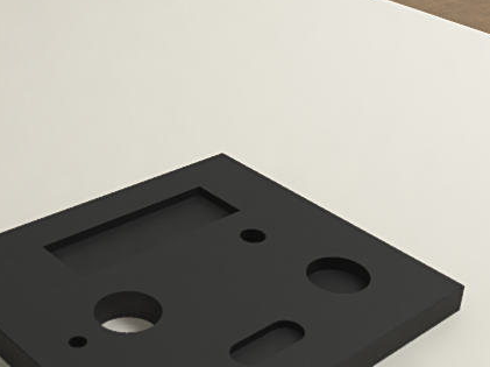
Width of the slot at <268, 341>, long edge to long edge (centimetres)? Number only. 1.6
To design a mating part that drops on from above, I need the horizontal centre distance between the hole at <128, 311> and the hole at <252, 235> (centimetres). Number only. 8.7
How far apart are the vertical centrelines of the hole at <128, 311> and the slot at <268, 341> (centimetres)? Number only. 6.3
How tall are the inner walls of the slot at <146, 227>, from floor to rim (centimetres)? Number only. 0.5
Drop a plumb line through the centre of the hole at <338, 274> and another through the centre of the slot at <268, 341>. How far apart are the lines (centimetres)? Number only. 6.4
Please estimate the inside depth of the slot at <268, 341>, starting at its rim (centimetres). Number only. 0.4
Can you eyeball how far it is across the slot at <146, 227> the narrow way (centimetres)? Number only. 3.2
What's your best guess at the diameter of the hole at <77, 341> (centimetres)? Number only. 0.8
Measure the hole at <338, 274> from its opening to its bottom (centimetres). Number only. 0.8
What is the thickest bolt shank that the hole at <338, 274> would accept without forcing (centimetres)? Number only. 3.1
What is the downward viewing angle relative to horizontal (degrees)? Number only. 29
